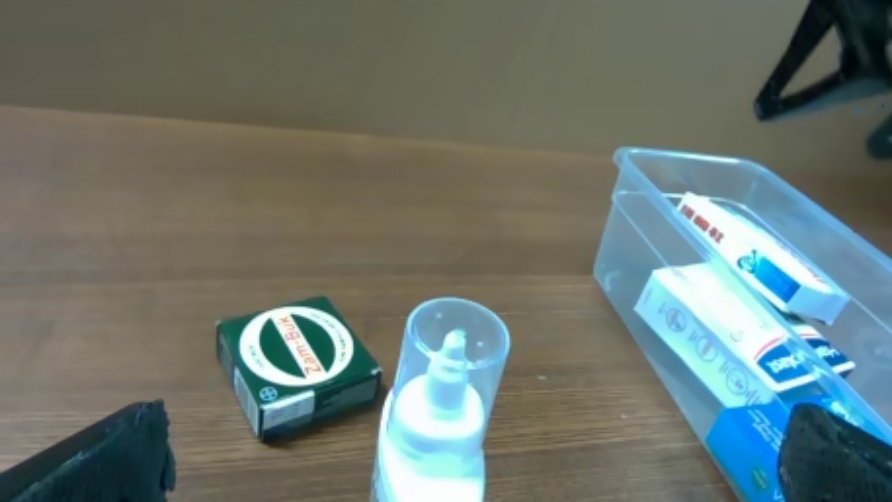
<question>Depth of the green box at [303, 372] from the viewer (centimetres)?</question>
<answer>30.8 cm.</answer>
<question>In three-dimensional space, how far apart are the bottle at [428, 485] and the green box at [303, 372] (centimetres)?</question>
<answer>14.7 cm.</answer>
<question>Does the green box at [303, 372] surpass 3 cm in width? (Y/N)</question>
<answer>Y.</answer>
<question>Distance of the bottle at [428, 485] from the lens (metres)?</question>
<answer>0.179 m.</answer>
